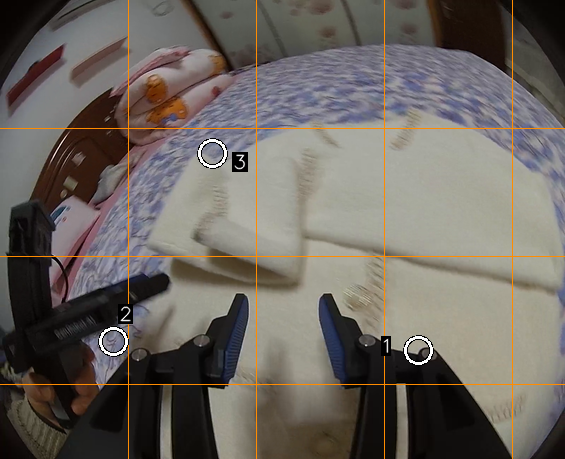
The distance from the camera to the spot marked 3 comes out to 0.48 meters.
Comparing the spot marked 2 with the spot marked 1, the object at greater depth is the spot marked 2.
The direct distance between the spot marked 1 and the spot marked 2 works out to 0.44 meters.
